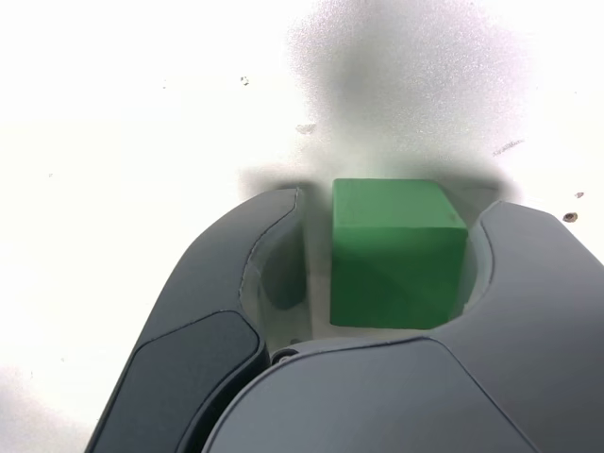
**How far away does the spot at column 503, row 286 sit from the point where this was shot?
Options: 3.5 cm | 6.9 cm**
6.9 cm

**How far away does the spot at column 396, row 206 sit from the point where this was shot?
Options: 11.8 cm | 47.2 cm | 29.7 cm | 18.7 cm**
11.8 cm

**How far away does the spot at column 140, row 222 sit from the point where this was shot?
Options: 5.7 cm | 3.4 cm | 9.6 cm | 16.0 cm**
16.0 cm

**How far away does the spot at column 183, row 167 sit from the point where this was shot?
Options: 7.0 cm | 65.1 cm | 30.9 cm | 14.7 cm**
14.7 cm

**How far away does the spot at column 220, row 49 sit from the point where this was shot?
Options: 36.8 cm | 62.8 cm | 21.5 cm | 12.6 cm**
12.6 cm

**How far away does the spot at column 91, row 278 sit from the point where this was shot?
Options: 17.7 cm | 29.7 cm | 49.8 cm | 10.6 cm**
17.7 cm

